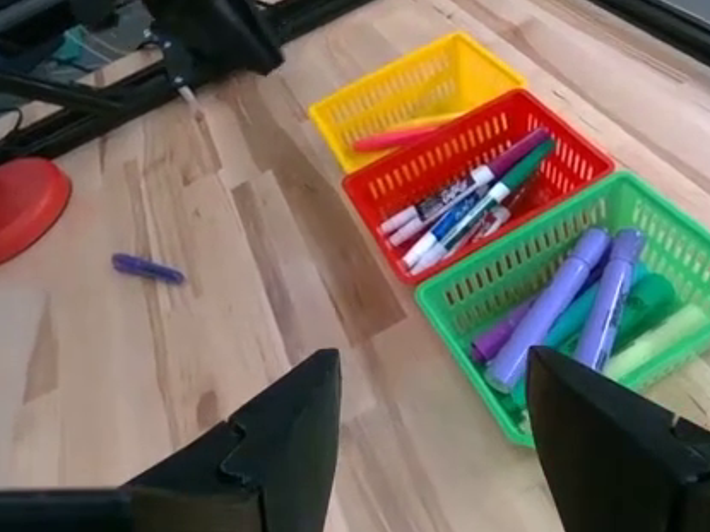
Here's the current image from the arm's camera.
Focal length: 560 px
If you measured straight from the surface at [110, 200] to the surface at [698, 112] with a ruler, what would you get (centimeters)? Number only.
55.3
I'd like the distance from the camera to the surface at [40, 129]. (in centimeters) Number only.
70.7
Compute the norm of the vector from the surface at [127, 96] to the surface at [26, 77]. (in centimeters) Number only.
10.3
